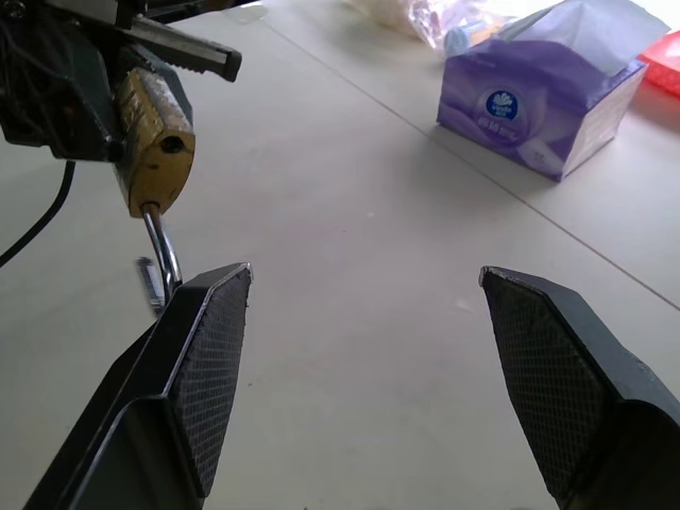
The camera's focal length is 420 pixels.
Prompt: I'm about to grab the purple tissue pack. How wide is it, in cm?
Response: Somewhere near 8.5cm.

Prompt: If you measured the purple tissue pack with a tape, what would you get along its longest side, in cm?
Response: My estimate is 14.0cm.

